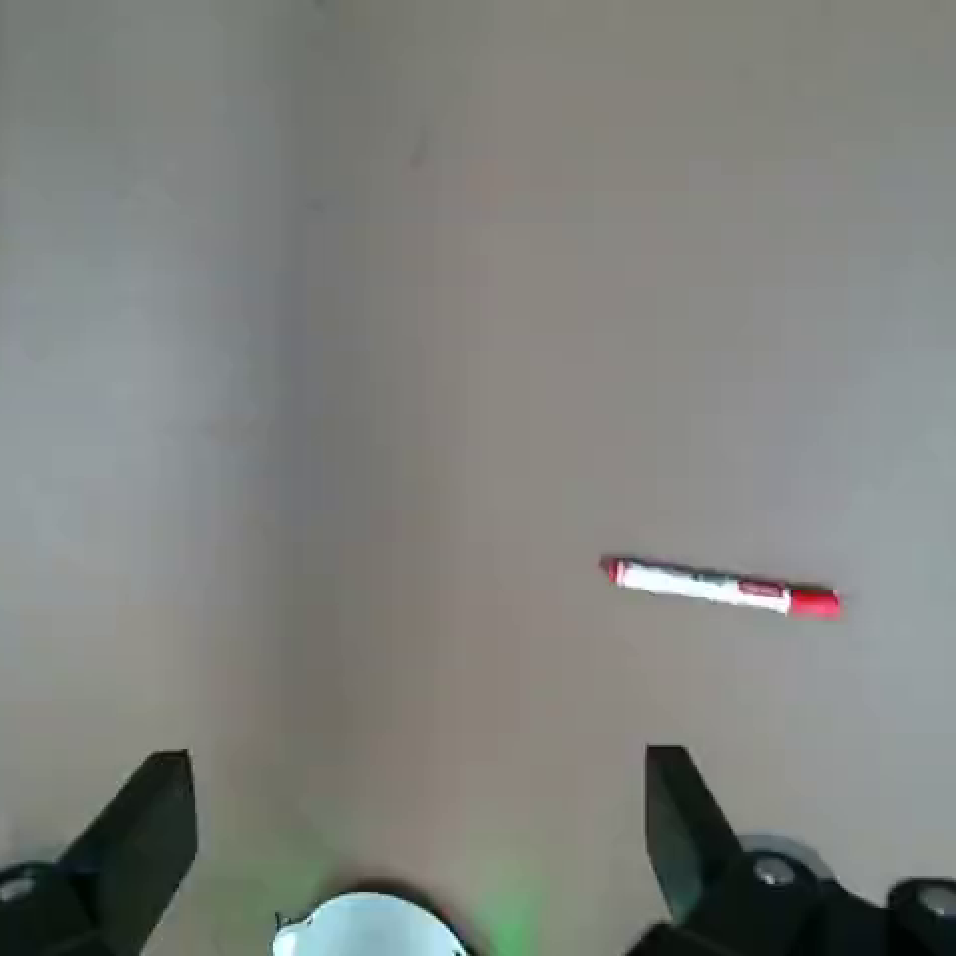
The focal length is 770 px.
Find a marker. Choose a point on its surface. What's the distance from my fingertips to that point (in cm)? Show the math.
Where the fingertips would meet: at (426, 751), depth: about 15.6 cm
Marker: at (628, 572), depth: about 50.5 cm
Forward = object depth - fingertip depth = 50.5 - 15.6 = 34.9 cm
Right of the fingertips: about 11.3 cm
Down from the fingertips: about 0.5 cm
Distance = sqrt(forward^2 + right^2 + down^2) = sqrt(34.9^2 + 11.3^2 + 0.5^2) = 36.7 cm
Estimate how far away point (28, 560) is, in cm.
59.6
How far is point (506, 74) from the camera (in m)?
0.44
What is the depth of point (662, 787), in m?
0.12
